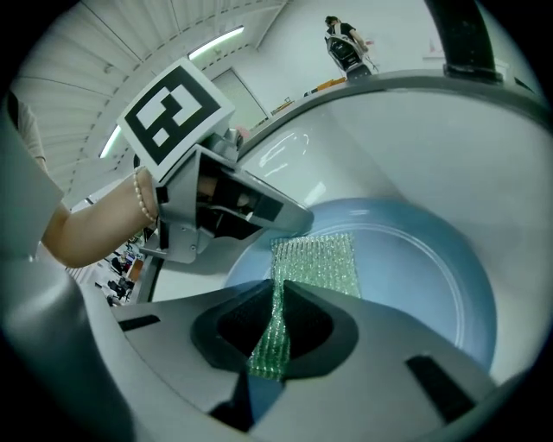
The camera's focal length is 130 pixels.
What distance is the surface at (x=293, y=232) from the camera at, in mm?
It's about 137 millimetres away.
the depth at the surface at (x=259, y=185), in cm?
10.1 centimetres, roughly.
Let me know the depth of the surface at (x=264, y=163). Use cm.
I'd estimate 18.9 centimetres.
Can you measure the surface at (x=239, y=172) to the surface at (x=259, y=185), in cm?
Somewhere around 1.8 centimetres.
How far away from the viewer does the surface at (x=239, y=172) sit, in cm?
I'd estimate 9.4 centimetres.
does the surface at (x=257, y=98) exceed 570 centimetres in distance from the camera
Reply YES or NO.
NO.
